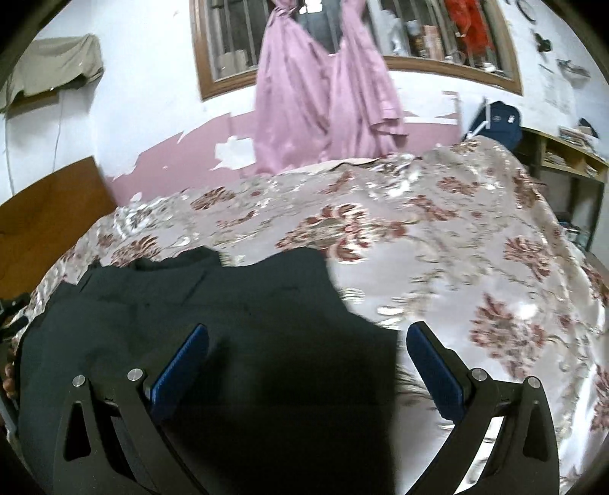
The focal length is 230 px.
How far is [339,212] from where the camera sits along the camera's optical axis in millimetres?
367

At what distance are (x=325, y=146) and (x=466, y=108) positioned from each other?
0.768 m

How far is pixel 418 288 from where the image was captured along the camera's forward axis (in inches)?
8.83

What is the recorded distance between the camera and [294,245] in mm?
338

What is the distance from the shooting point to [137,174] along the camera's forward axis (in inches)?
41.91

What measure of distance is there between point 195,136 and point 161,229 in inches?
28.33

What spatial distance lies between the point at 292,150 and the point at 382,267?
856mm

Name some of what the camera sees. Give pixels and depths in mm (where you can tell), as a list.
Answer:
- dark garment [236,305]
- floral bedspread [476,267]: 302 mm
- barred window [228,42]
- shelf [563,160]

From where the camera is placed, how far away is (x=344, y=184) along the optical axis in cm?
59.3

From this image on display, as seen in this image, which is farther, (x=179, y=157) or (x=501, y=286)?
(x=179, y=157)

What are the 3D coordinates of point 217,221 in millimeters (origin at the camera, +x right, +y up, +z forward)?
(-227, 95, 571)

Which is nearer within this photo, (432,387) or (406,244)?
(432,387)

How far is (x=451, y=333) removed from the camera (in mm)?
175

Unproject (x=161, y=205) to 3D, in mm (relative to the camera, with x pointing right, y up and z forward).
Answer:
(-621, 223, 852)

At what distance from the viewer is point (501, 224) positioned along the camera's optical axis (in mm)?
445

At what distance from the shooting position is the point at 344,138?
88.8cm

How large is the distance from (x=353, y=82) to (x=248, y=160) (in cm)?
60.6

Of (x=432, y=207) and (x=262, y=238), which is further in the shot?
(x=432, y=207)
